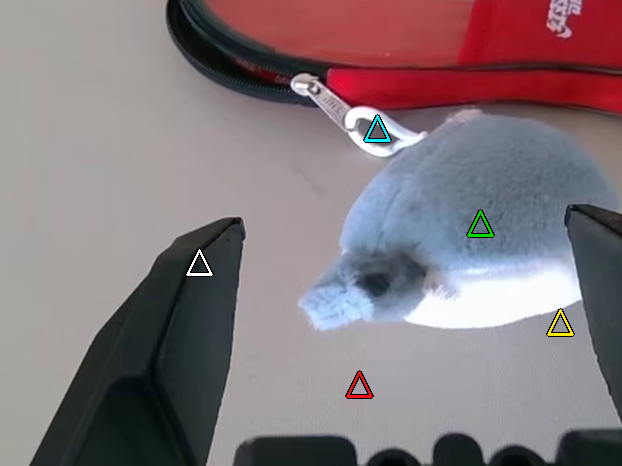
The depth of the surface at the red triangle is 198 millimeters.
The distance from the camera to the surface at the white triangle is 98 millimeters.
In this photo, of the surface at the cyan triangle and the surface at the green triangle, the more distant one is the surface at the cyan triangle.
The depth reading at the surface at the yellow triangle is 203 millimeters.
